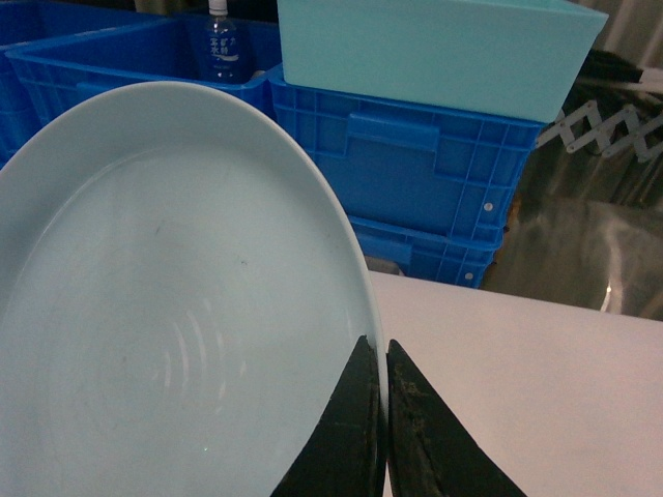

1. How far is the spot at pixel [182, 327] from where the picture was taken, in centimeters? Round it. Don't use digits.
thirteen centimetres
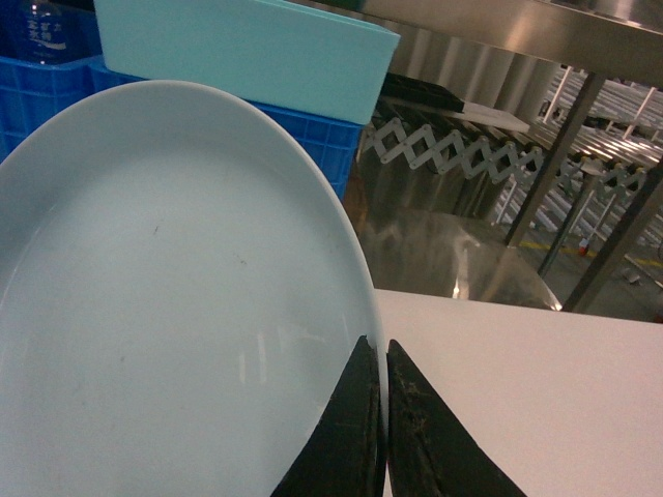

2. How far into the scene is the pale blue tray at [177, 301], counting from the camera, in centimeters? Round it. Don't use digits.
thirteen centimetres
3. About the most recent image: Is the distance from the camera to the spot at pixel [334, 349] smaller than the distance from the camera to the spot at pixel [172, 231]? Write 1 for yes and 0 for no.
1
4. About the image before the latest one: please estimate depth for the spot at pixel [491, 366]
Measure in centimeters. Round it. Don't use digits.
forty-four centimetres
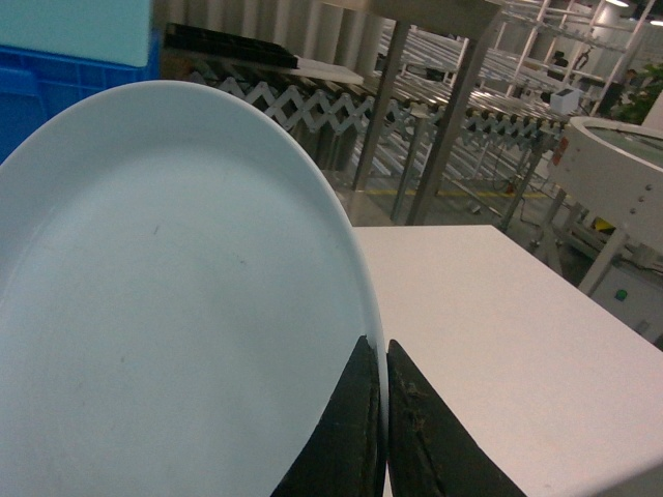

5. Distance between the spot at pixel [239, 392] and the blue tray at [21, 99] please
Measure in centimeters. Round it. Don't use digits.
fifty-five centimetres
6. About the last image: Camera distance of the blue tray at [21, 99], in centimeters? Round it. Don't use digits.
forty-nine centimetres
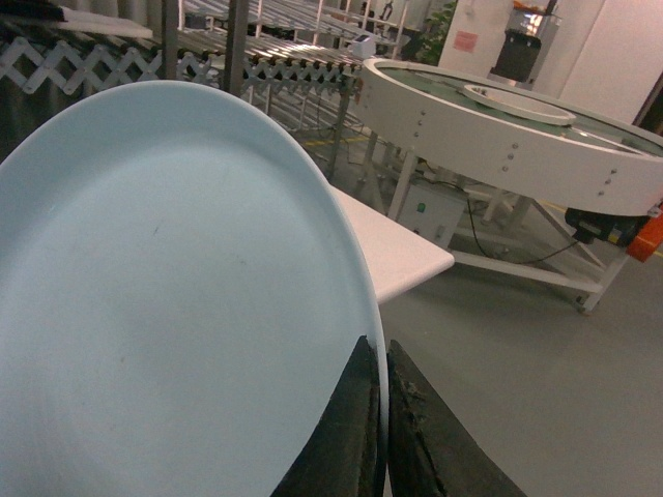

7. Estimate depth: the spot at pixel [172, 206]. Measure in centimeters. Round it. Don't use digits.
fourteen centimetres
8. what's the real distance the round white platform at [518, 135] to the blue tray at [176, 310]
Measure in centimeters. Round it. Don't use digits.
one hundred sixty-seven centimetres
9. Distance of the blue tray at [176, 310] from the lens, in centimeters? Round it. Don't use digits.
thirteen centimetres
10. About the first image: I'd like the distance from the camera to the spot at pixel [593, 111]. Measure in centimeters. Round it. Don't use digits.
one hundred twenty-seven centimetres
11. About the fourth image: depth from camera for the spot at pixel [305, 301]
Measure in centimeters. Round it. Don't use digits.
eleven centimetres
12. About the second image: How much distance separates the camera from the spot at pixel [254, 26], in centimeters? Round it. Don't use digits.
forty-three centimetres
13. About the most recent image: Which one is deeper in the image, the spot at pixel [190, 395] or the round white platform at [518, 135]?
the round white platform at [518, 135]
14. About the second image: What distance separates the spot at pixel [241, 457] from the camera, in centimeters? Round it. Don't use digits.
eleven centimetres
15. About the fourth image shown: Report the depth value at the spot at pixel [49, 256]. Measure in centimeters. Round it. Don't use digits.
fifteen centimetres
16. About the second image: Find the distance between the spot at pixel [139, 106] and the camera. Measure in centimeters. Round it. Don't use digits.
thirteen centimetres
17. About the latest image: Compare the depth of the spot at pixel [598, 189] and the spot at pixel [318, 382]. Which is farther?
the spot at pixel [598, 189]
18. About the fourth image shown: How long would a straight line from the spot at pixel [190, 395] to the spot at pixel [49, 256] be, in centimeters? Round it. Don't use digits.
eight centimetres
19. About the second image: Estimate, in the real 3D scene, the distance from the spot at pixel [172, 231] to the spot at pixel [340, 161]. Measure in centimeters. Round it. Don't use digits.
forty centimetres
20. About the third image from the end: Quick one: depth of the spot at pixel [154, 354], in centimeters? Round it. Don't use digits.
thirteen centimetres
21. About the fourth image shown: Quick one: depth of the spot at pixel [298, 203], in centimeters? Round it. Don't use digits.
twelve centimetres
